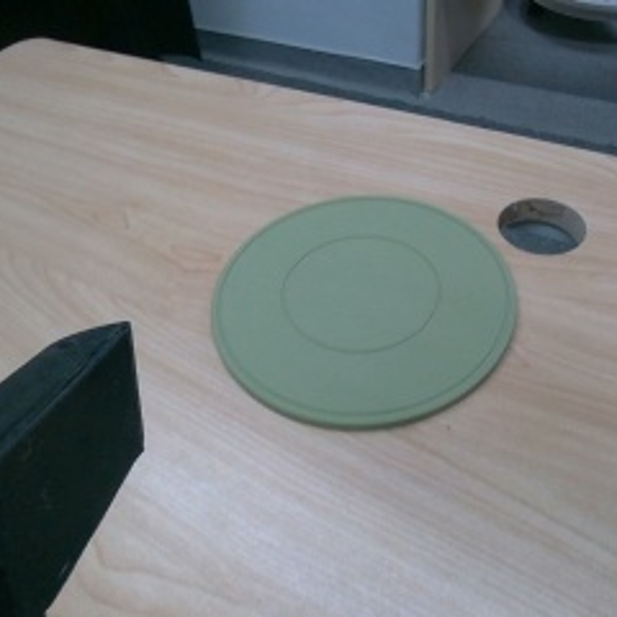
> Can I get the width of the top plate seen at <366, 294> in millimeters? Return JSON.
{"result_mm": 157}
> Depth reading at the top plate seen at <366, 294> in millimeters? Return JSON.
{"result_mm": 299}
